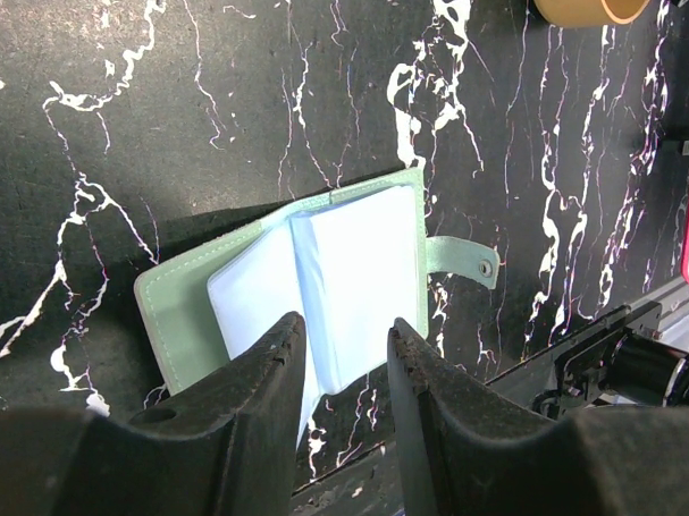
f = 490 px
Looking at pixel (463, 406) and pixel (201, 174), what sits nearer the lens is pixel (463, 406).
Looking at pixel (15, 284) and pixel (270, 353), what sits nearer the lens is pixel (270, 353).
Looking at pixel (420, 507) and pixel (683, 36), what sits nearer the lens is pixel (420, 507).
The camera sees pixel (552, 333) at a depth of 40 cm.
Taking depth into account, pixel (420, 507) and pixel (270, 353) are 5 cm apart.
